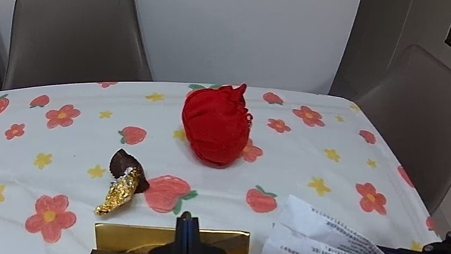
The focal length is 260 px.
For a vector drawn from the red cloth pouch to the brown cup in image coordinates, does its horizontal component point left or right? left
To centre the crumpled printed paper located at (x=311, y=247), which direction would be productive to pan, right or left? right
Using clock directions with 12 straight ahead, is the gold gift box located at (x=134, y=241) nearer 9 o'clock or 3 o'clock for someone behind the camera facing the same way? 9 o'clock
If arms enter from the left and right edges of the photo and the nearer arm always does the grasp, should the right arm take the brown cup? no
